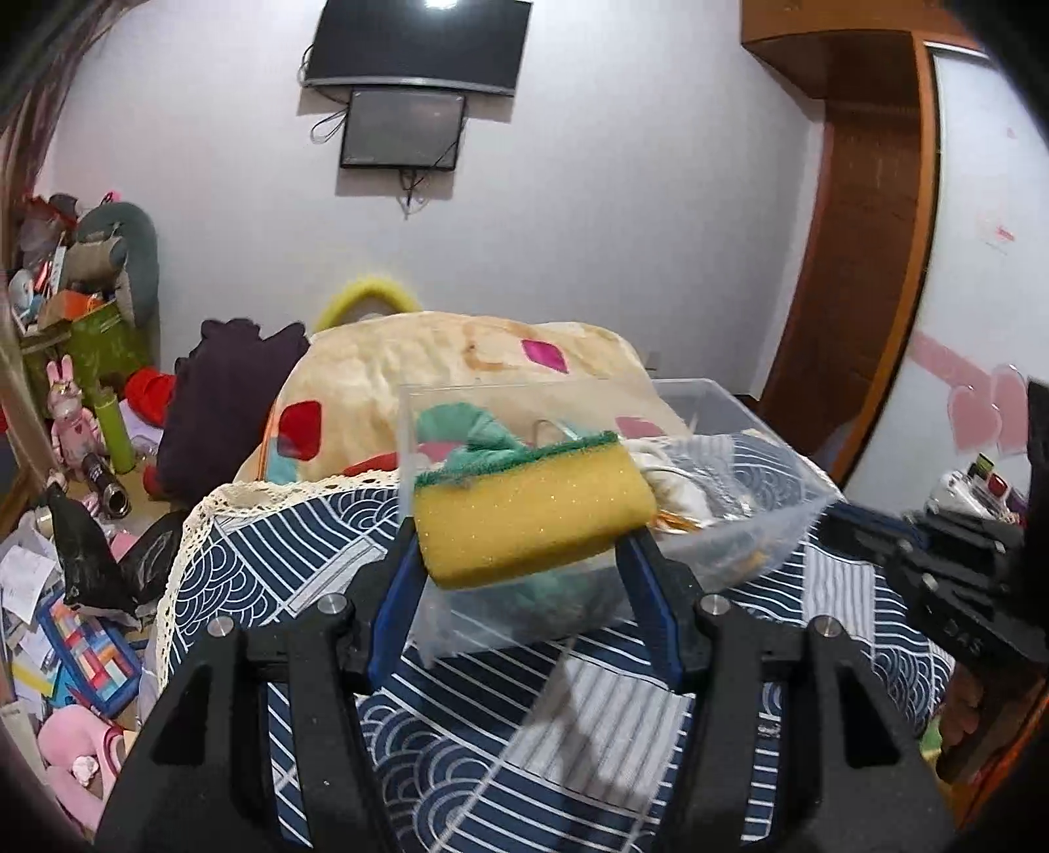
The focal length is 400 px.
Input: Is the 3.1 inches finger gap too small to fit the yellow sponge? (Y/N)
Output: N
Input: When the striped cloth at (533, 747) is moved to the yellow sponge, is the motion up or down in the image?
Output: up
